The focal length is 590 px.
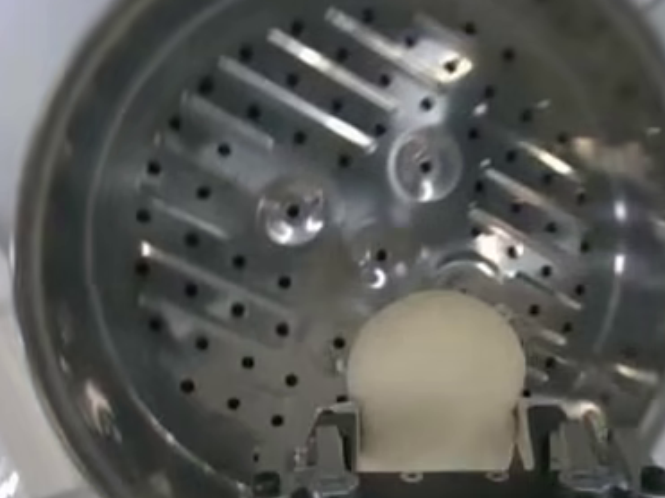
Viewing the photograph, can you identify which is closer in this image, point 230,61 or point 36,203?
point 36,203

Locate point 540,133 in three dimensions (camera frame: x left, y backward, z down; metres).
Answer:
(-0.114, -0.314, -0.063)

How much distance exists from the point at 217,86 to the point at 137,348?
0.430ft

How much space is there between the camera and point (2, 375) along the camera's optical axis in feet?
0.813

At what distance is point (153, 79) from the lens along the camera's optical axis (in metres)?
0.282

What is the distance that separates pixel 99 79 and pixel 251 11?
0.272 ft

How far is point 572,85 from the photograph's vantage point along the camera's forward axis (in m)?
0.306

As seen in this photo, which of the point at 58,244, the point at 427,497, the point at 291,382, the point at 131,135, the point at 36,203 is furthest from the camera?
the point at 291,382

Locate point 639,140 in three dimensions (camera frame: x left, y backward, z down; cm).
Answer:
(-15.6, -28.6, -5.6)

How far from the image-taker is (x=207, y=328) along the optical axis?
12.06 inches

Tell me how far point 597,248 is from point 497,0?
14.2cm

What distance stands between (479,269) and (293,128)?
12.2cm

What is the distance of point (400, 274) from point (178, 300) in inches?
4.43

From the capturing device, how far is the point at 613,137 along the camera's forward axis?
0.300 meters

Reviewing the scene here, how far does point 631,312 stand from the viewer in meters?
0.298

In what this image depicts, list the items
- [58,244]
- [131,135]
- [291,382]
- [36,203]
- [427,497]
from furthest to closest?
[291,382] > [131,135] > [58,244] > [36,203] > [427,497]

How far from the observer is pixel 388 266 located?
1.020ft

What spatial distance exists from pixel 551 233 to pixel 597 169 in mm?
43

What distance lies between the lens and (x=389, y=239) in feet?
1.017

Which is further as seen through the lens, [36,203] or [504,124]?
[504,124]

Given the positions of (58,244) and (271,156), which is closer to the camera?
(58,244)

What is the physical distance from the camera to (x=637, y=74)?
0.872 feet

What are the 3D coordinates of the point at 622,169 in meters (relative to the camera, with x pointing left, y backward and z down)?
(-0.155, -0.300, -0.043)
